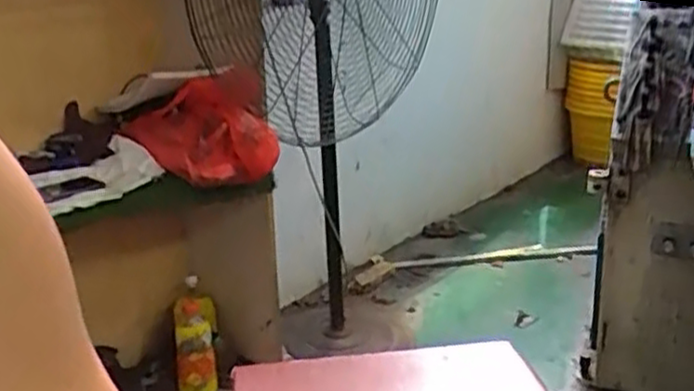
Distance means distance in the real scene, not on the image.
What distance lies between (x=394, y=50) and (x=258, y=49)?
1.596 feet

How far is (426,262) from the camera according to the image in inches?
104.85

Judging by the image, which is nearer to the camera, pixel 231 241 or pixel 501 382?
pixel 501 382

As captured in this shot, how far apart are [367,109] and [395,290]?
0.816 meters

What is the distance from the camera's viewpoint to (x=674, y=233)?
1.686 m

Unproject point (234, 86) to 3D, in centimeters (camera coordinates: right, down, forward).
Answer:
(-22.2, -21.6, 146.5)

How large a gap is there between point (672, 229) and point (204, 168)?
1.049 meters

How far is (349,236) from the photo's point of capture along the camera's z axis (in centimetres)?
281.5

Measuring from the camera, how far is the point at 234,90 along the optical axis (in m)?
1.466

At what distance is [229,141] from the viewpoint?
1443 millimetres

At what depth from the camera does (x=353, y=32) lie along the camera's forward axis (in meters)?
1.773

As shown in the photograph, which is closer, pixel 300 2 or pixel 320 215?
pixel 300 2

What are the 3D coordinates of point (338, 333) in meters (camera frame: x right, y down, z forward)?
(-0.025, 0.386, 2.071)

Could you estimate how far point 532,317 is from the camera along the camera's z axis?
2.240 m

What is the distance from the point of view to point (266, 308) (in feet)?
5.798

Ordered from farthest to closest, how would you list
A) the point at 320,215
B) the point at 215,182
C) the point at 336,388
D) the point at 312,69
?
the point at 320,215 → the point at 312,69 → the point at 215,182 → the point at 336,388

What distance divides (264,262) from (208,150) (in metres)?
0.389

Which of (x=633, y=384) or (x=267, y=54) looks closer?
(x=267, y=54)

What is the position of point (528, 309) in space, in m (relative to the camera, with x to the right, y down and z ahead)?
(0.554, 0.347, 2.257)

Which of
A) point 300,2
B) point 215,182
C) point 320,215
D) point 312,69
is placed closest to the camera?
point 215,182

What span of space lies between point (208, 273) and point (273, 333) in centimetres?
22.3

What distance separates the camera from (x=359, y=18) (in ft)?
5.840

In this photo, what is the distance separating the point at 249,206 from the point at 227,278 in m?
0.219
